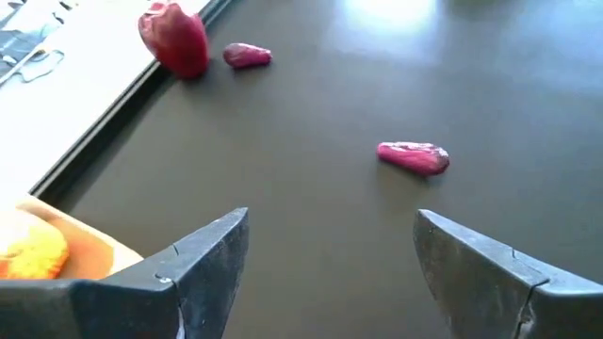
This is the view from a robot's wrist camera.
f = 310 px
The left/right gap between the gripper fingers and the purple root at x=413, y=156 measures 7.9 cm to the right.
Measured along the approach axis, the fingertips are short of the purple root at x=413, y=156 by 14.5 cm.
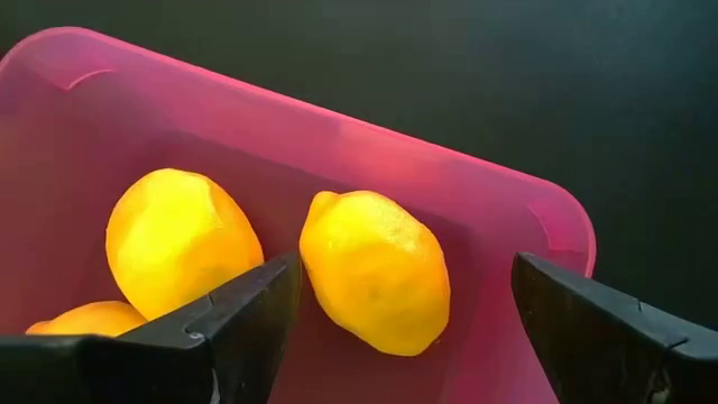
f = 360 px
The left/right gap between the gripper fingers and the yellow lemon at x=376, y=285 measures 0.5 cm to the left.
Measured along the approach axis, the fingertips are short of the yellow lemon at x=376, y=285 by 1.0 cm.
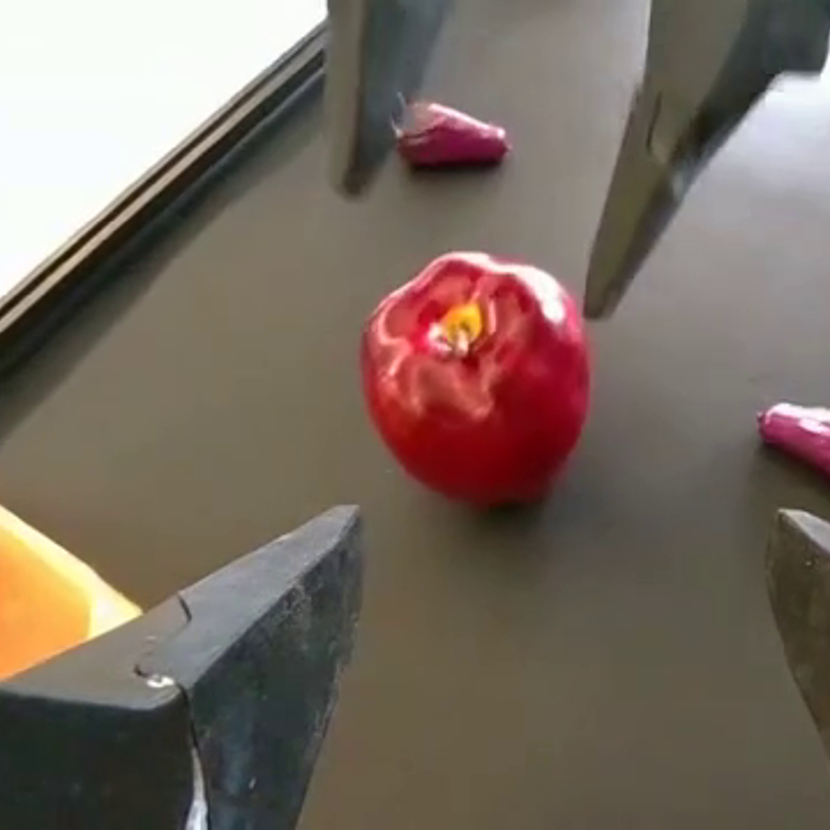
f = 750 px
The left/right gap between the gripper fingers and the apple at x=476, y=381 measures 1.6 cm to the left.
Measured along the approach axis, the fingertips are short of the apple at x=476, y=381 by 9.9 cm.
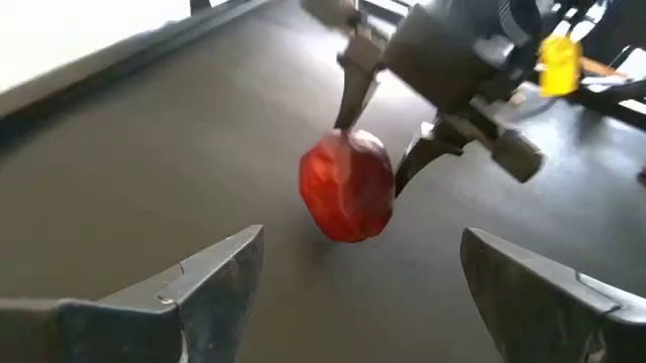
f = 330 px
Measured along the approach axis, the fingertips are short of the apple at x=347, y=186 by 10.0 cm.
